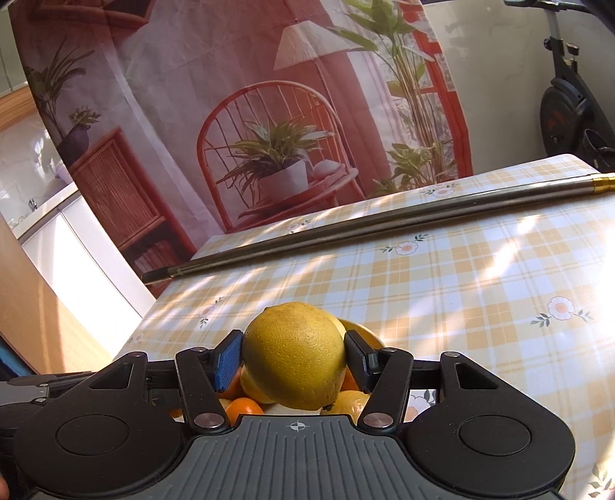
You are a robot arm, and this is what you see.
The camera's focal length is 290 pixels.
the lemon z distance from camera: 4.5 inches
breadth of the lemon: 1.8 inches
